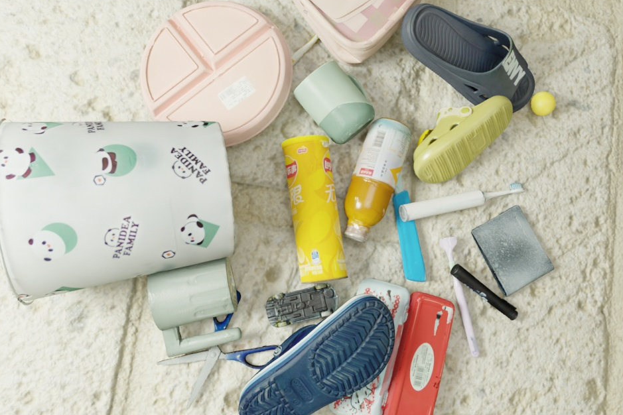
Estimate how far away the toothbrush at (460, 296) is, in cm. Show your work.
Edges: (445, 237), (479, 355)
True span across the line of sight: about 19.1 cm
Apparent span = sqrt((479 - 445)^2 + (355 - 237)^2) = 123 px
Focal length: about 610 px
Distance from the camera = focal length * true span / apparent span = 610 * 19.1 / 123 = 94.7 cm
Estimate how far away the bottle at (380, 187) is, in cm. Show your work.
Edges: (395, 120), (354, 240)
True span across the line of sight: about 19.2 cm
Apparent span = sqrt((395 - 354)^2 + (240 - 120)^2) = 127 px
Distance from the camera = focal length * true span / apparent span = 610 * 19.2 / 127 = 92.2 cm
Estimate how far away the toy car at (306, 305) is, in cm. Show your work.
Edges: (266, 314), (338, 296)
True span across the line of sight: about 10.8 cm
Apparent span = sqrt((338 - 266)^2 + (314 - 296)^2) = 74 px
Distance from the camera = focal length * true span / apparent span = 610 * 10.8 / 74 = 89.0 cm
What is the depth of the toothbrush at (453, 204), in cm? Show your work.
Edges: (399, 213), (523, 187)
True span across the line of sight: about 20.0 cm
Apparent span = sqrt((523 - 399)^2 + (213 - 187)^2) = 127 px
Distance from the camera = focal length * true span / apparent span = 610 * 20.0 / 127 = 96.1 cm
